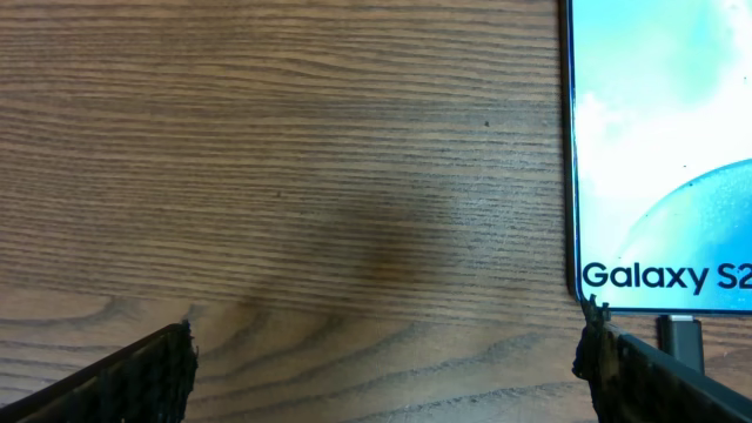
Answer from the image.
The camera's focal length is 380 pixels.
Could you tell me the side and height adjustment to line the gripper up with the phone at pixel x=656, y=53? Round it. right by 11 centimetres / up by 6 centimetres
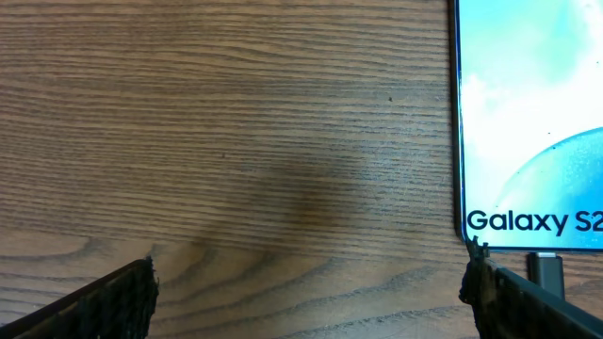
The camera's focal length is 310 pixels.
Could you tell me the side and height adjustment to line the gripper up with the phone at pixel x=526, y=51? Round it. right by 11 centimetres / up by 6 centimetres
